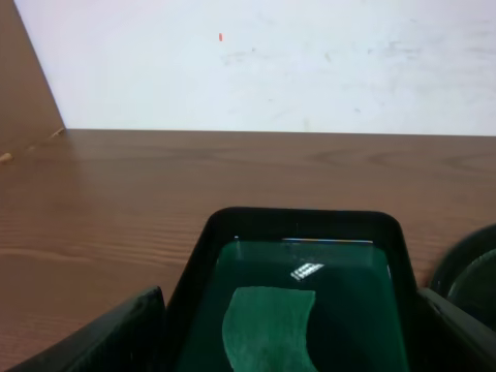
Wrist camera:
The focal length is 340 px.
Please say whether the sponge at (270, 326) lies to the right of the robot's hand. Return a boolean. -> false
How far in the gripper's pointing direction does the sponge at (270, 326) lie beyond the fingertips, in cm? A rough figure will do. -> about 10 cm
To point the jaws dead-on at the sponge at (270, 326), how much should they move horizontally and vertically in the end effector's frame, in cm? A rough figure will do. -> left: 1 cm / down: 12 cm
